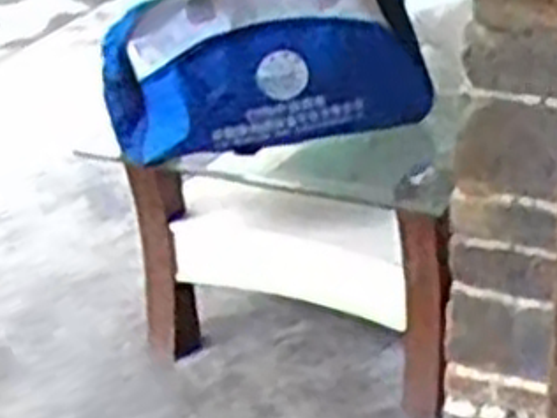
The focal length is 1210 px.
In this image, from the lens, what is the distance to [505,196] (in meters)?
1.411

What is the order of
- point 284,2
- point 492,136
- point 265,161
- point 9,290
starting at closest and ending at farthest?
point 492,136, point 284,2, point 265,161, point 9,290

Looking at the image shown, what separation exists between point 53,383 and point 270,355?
1.411 feet

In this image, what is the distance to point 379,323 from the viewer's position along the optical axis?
2.461 meters

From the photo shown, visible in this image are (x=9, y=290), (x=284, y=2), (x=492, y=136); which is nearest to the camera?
(x=492, y=136)

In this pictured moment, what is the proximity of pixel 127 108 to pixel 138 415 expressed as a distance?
0.602 metres

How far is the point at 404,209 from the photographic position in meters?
1.815

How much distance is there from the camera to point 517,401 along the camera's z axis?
1.543 meters

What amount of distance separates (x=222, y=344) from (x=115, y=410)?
254 mm

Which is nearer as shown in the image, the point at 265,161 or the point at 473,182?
the point at 473,182

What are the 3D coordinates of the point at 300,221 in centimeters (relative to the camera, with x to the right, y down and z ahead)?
(4.3, 2.4, 235.0)

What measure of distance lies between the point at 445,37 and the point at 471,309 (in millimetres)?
777

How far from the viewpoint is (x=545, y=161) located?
1379 mm

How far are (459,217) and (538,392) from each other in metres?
0.249

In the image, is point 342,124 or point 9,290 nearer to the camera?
point 342,124

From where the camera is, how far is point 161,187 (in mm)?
2205

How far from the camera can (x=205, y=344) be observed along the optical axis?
2378mm

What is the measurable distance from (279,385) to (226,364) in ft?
0.385

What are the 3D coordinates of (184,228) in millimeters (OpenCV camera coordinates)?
(-178, 37, 2282)

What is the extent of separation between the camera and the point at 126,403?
2.259 m

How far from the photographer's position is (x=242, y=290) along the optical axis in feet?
7.995

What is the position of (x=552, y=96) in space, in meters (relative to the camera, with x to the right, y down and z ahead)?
(0.301, -0.124, 1.318)

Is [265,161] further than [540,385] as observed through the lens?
Yes
